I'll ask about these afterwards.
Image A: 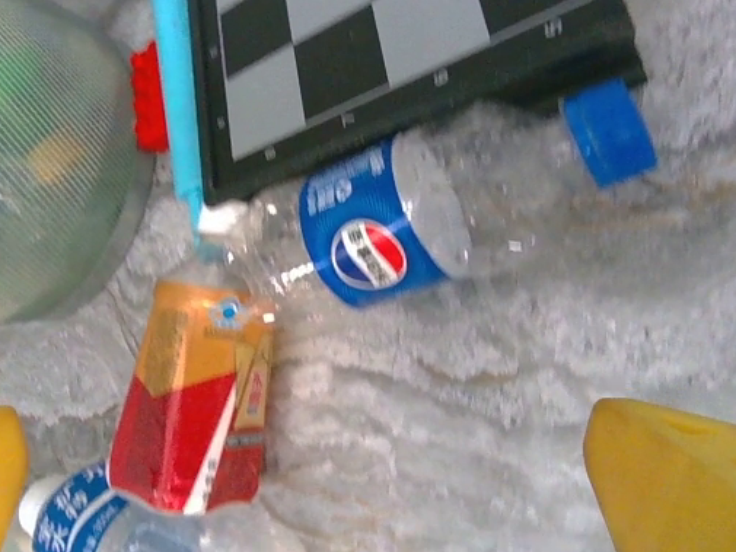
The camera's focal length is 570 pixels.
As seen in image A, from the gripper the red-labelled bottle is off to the left.
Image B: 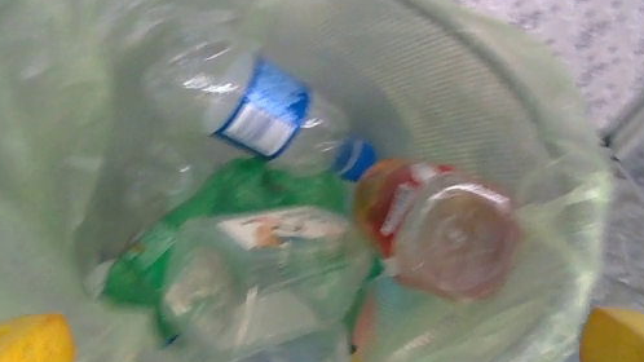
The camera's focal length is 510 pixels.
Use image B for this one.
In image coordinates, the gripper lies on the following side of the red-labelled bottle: left.
